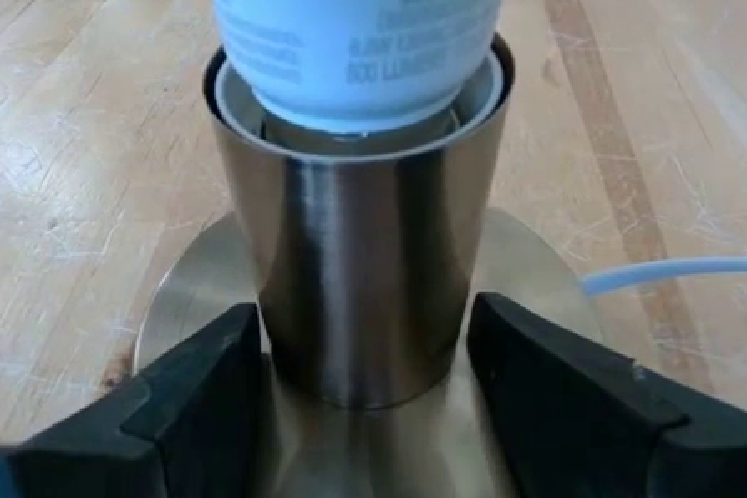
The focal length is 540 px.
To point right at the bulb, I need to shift 1 cm to the left and 6 cm up.
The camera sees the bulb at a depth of 5 cm.
